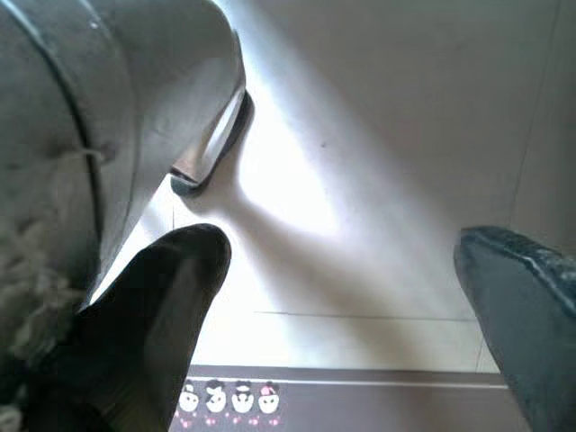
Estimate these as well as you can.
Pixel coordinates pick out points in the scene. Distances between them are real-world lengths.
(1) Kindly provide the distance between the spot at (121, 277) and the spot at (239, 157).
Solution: 51.9 cm.
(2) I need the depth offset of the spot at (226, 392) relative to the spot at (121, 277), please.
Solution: 55.0 cm.
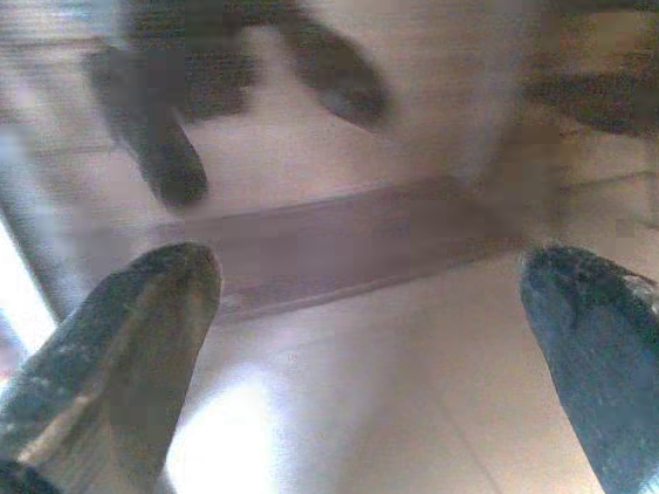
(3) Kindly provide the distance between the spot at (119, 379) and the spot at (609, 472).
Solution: 7.3 cm.
